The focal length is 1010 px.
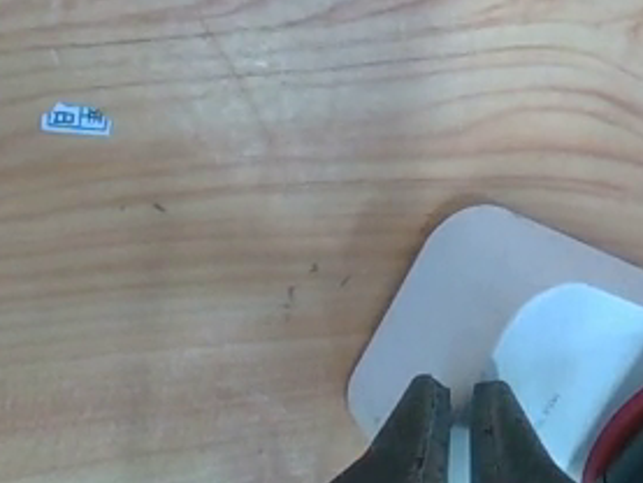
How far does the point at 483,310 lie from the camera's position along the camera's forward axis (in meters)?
0.154

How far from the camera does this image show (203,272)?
15.7cm

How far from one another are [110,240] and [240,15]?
3.7cm

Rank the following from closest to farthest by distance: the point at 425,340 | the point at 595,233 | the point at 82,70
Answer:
the point at 82,70, the point at 425,340, the point at 595,233

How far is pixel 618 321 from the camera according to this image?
153 mm

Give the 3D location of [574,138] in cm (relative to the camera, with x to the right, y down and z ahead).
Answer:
(4.5, -1.8, 17.5)

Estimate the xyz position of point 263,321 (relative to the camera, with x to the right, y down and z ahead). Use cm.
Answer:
(-0.9, 1.3, 16.4)

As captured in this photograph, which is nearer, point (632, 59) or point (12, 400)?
point (12, 400)

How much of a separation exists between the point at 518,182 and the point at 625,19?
34 millimetres

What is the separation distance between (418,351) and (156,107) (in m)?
0.056

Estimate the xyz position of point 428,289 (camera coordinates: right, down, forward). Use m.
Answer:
(0.018, 0.008, 0.166)

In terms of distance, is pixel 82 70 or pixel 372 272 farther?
pixel 372 272

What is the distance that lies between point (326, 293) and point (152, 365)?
1.17 inches

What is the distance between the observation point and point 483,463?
0.349 ft

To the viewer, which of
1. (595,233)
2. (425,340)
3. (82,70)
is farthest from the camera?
(595,233)

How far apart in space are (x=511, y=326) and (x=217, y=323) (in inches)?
1.84

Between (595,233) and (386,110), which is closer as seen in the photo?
(386,110)

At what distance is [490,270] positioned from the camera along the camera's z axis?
0.517 feet

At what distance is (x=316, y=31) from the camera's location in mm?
151

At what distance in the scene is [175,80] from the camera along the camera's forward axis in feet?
0.477

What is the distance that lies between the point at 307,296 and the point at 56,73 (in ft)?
0.172

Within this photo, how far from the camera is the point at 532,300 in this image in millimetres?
147

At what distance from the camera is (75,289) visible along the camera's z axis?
0.494 feet
